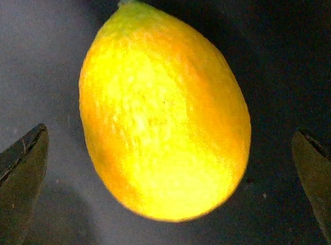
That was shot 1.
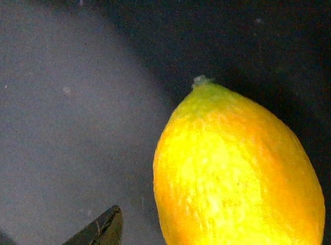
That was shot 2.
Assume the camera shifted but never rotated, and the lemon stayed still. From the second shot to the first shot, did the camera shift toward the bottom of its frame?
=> Yes
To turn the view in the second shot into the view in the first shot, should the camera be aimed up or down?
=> Down
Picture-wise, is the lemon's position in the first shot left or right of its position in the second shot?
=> Left
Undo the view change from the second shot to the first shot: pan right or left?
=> Left
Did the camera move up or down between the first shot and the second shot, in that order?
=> Up
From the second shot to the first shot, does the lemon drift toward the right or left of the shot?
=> Left
